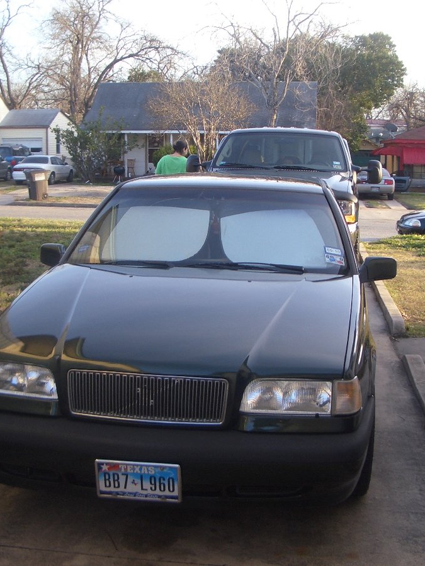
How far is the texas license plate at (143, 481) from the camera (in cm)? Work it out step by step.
Endpoints: (96, 478), (181, 484)
Real size: about 30.7 cm
Size in the image = sqrt((181 - 96)^2 + (484 - 478)^2) = 85 px
Focal length: about 760 px
Depth = focal length * real size / size in the image = 760 * 30.7 / 85 = 274.5 cm
